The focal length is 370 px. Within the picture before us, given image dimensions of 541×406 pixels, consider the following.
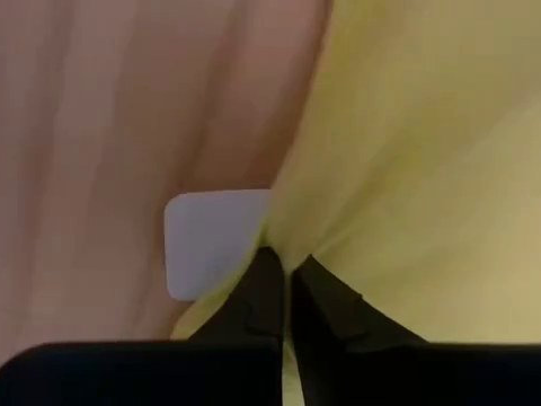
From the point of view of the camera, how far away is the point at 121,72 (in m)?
0.09

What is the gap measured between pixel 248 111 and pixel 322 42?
0.087 ft

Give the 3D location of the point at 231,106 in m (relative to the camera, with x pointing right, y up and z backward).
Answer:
(-0.010, 0.025, -0.095)

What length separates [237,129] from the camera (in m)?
0.10

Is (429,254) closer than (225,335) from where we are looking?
No

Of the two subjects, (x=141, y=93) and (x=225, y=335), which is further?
(x=141, y=93)

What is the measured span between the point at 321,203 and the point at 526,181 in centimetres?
6.9

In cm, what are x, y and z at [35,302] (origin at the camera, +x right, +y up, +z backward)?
(-6.6, -2.8, -10.0)

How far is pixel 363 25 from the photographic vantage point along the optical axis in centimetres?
9.7

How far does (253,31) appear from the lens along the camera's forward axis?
9.0 cm

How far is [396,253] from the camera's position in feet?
0.38

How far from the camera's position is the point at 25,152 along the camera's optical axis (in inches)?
3.45

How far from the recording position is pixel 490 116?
0.362 ft

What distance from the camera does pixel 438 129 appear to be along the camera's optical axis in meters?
0.11

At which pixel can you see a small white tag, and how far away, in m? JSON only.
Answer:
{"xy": [212, 239], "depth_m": 0.103}

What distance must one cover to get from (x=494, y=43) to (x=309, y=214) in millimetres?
72

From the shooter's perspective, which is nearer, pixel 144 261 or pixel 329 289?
pixel 329 289

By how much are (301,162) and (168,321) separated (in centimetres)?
6.2
